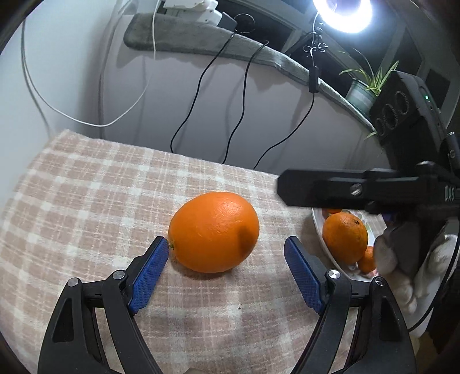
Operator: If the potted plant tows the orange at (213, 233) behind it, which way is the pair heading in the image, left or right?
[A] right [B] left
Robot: [A] right
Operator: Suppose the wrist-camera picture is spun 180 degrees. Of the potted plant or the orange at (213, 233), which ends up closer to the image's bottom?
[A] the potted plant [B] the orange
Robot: [A] the potted plant
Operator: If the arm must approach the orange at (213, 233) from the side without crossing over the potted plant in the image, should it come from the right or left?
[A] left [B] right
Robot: [A] left
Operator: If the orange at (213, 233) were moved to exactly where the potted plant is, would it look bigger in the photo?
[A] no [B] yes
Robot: [A] no
